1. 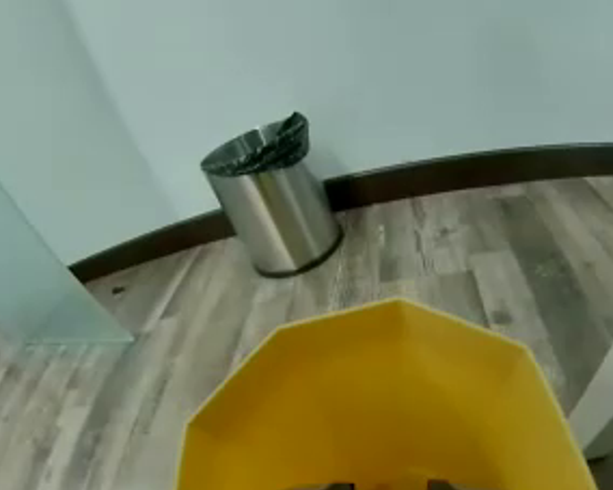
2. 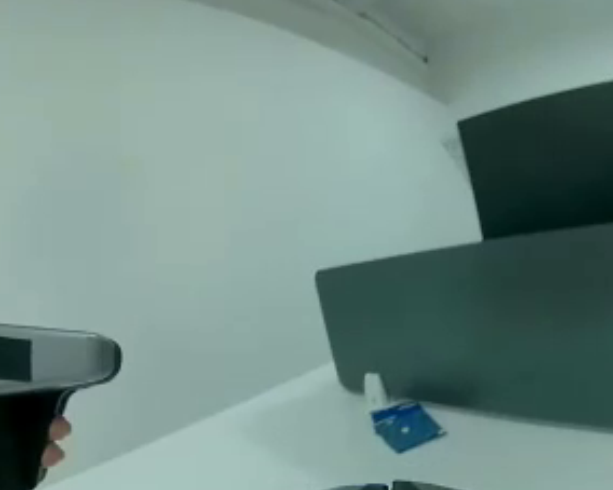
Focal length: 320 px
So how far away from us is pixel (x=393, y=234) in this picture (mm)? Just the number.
2162
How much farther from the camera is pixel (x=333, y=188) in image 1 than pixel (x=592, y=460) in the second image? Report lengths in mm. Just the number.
712
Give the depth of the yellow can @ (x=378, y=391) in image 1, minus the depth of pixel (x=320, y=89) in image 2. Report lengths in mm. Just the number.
-1815
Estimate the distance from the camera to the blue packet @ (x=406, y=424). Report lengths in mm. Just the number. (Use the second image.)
398
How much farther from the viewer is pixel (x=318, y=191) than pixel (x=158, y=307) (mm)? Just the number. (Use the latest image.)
608
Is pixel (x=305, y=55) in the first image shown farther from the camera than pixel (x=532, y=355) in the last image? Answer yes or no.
Yes
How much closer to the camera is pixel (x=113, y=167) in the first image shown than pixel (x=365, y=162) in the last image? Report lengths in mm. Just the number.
1146
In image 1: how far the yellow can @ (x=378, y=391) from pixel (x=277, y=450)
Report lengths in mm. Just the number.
94
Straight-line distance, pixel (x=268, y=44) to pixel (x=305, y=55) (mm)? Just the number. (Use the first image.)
89
